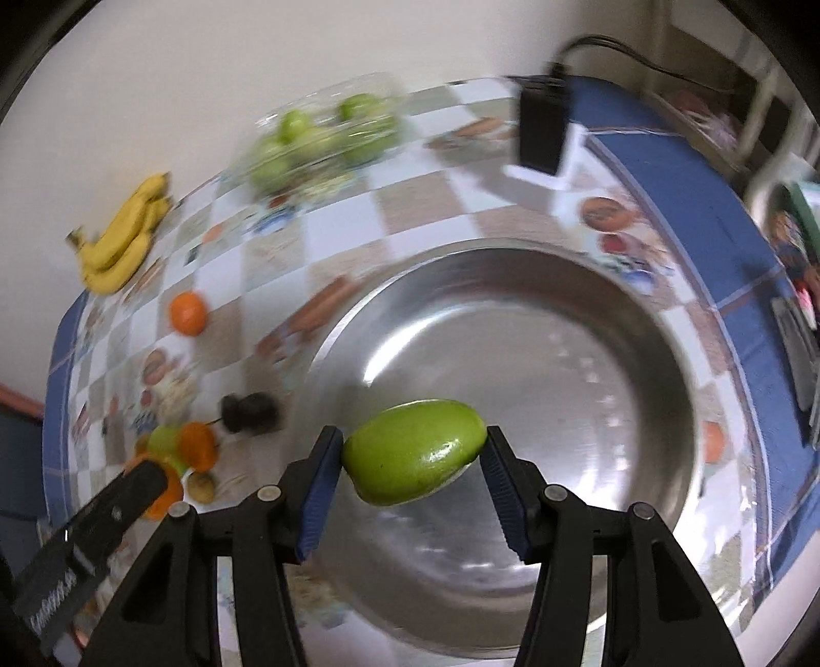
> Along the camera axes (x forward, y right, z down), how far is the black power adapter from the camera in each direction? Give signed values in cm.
[15.4, 8.8, -14.7]
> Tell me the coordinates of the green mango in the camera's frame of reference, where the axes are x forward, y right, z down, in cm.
[10.1, 0.2, 3.3]
